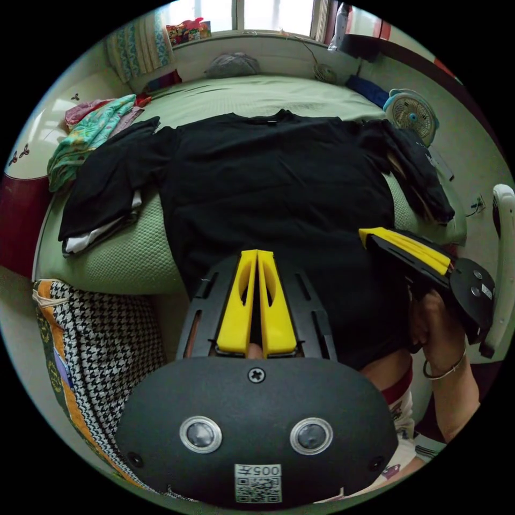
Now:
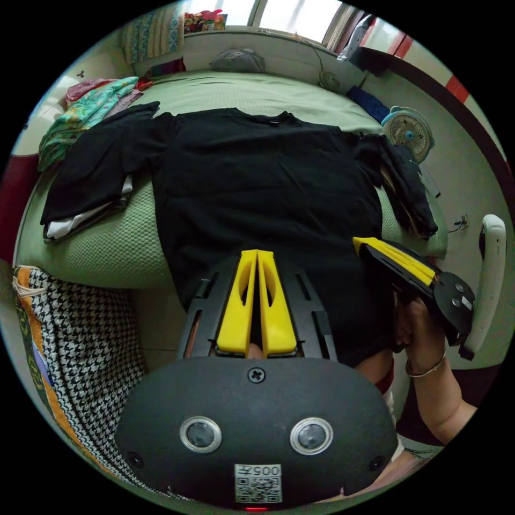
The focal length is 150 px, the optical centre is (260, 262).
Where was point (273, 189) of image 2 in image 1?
[274, 188]
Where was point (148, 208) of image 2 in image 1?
[157, 219]
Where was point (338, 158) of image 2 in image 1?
[341, 149]
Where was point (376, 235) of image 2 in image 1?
[386, 225]
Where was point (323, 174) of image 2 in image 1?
[326, 167]
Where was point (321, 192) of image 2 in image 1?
[325, 186]
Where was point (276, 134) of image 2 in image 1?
[274, 133]
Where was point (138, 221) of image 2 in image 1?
[149, 232]
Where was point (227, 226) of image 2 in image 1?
[231, 229]
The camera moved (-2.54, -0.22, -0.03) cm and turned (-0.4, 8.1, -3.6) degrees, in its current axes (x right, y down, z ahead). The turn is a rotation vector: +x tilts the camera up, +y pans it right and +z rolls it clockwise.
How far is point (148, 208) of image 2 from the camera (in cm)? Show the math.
Match in image 1: (157, 219)
Lens distortion: too large to triangulate
Estimated depth ≈ 21.5 cm
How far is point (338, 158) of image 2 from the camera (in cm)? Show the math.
Match in image 1: (341, 149)
Lens distortion: too large to triangulate
Estimated depth ≈ 30.7 cm
